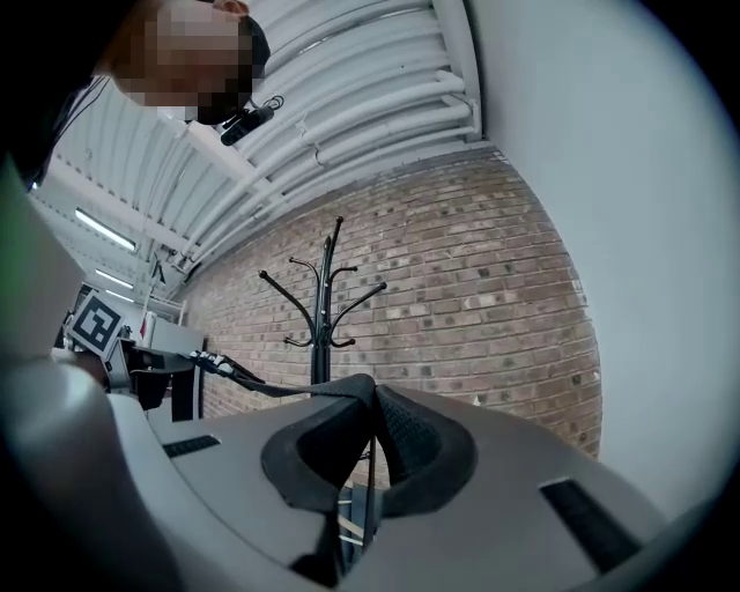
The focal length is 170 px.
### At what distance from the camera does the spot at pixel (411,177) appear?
0.95 metres

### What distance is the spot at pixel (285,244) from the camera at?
1.20 metres

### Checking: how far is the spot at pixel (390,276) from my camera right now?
0.78 metres

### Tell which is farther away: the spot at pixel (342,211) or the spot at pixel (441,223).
The spot at pixel (342,211)

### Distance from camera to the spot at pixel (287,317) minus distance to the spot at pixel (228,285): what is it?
-0.47 metres

